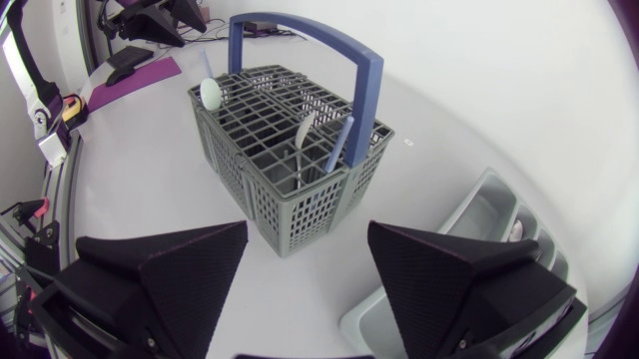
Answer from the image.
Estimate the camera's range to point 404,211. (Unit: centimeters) 30.5
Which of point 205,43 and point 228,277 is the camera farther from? point 205,43
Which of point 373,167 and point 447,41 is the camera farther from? point 447,41
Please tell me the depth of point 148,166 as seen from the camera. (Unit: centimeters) 30.9
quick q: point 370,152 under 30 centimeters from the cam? yes
